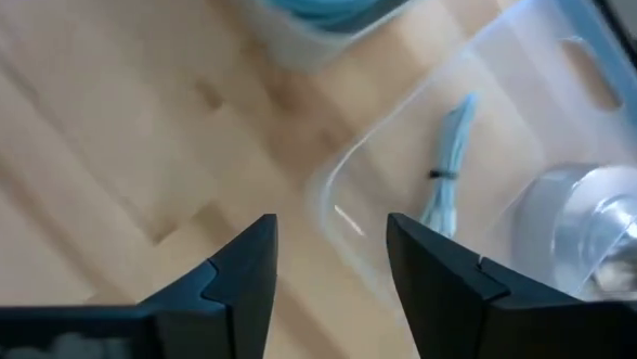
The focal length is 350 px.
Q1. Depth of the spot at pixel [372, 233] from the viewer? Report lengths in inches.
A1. 9.8 in

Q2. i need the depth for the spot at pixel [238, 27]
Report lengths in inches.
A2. 9.0 in

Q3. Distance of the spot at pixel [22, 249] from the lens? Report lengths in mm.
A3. 195 mm

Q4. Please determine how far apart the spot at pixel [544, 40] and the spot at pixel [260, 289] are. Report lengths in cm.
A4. 31.9 cm

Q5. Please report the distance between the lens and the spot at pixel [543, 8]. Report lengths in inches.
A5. 11.4 in

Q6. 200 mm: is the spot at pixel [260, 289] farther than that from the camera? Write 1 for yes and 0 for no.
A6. 0

